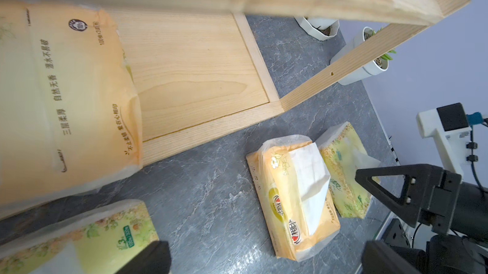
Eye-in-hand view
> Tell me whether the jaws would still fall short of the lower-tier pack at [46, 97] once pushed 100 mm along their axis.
Nope
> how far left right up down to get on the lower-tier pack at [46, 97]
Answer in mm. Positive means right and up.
-142, 48
